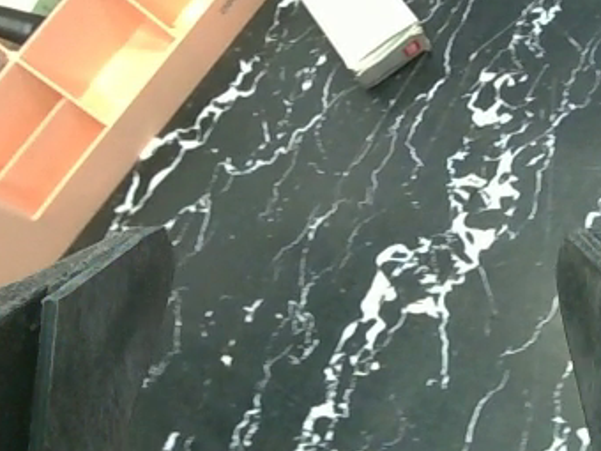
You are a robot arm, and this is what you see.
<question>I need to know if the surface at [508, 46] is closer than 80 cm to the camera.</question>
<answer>Yes</answer>
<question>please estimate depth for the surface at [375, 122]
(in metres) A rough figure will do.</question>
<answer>0.47 m</answer>
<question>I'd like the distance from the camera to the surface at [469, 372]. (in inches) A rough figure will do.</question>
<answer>15 in</answer>
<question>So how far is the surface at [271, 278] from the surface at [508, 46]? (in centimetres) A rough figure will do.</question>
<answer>22 cm</answer>
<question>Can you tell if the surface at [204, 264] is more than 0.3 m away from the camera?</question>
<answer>Yes</answer>
